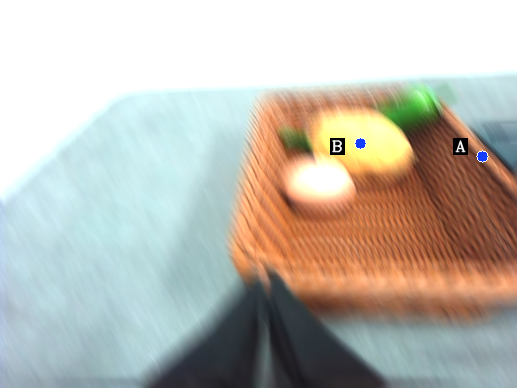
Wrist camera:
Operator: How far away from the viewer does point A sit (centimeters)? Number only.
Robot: 29.0
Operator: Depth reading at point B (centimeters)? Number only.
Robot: 32.6
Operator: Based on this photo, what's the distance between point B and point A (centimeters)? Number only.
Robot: 9.4
